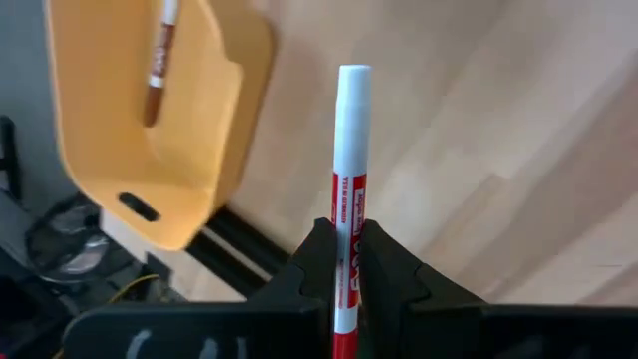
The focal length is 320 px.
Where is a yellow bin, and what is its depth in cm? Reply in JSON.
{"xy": [150, 140], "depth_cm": 32.5}
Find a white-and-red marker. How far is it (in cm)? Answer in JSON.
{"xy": [351, 150], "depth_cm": 9.2}
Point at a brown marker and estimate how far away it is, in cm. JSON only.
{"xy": [158, 69], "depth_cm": 28.6}
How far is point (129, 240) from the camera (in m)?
0.43
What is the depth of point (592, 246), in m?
0.20
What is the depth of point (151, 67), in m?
0.29
